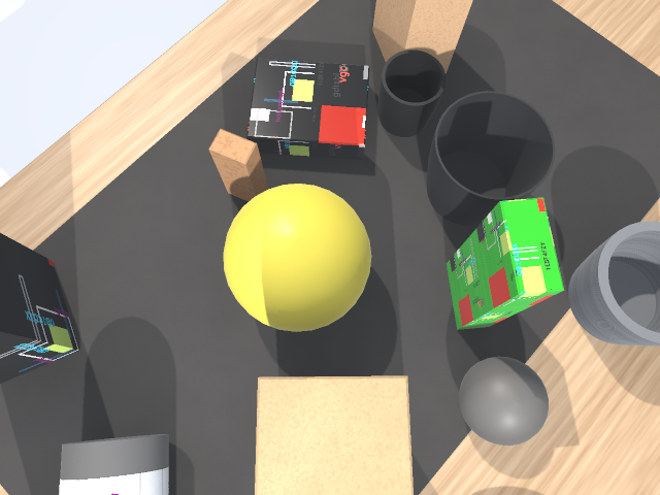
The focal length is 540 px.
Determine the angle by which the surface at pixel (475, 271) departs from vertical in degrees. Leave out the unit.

0

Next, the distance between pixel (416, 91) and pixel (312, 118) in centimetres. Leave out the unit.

7.1

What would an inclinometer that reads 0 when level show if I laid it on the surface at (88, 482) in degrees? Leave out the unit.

8

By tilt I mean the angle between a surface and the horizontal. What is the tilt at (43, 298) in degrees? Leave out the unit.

90

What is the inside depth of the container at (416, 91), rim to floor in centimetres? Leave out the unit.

3.4

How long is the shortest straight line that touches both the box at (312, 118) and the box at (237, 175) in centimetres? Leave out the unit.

1.7

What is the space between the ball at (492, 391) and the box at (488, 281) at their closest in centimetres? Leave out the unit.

1.8

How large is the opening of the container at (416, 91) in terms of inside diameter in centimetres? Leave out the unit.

3.2

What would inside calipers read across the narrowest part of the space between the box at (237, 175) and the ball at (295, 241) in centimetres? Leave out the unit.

1.2

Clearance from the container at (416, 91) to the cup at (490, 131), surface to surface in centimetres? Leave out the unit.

1.4

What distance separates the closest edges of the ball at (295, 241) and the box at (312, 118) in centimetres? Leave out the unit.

4.0

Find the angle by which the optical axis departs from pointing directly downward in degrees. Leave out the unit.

17

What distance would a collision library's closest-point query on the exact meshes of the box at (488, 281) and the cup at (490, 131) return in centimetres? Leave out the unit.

1.5

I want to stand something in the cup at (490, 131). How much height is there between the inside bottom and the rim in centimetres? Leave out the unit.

5.4

